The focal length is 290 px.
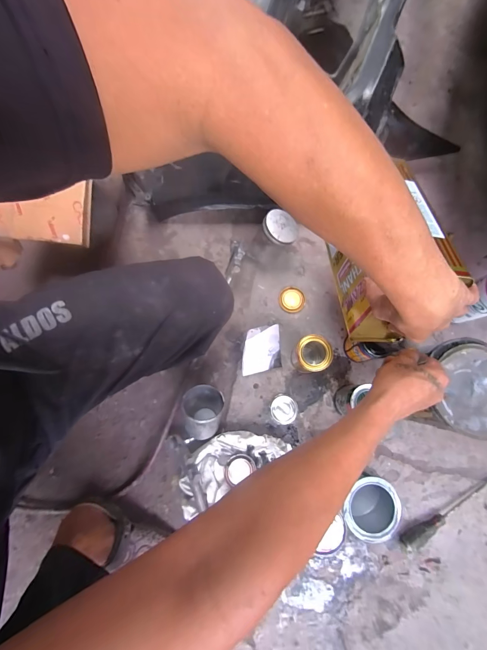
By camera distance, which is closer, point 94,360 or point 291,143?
point 291,143

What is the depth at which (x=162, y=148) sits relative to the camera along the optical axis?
0.540ft

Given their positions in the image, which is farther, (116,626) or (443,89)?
(443,89)

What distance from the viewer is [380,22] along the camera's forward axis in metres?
0.498

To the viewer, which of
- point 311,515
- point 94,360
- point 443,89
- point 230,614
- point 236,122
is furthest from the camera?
point 443,89

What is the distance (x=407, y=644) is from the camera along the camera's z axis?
0.560 metres

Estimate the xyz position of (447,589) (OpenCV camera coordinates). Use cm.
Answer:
(42.8, 54.9, 55.9)

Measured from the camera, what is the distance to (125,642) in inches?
6.94

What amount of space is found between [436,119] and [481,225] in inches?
13.85

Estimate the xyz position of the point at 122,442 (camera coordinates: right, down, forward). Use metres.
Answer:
(-0.264, 0.264, 0.694)

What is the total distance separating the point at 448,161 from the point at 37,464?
3.698 feet

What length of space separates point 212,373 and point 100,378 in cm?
27.7

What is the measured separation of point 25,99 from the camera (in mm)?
128

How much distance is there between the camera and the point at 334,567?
1.926ft

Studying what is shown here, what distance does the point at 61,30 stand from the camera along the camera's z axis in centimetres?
12.0

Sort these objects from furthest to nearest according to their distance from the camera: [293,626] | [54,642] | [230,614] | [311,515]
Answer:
[293,626] → [311,515] → [230,614] → [54,642]

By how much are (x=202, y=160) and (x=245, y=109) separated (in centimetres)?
52.9

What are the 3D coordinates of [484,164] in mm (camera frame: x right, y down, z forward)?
(685, -455, 738)

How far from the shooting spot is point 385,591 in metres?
0.571

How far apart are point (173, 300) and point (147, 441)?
399 mm

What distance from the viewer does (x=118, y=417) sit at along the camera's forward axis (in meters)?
0.710

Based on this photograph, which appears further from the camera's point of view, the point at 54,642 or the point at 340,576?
the point at 340,576

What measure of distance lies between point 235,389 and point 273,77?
0.609 m
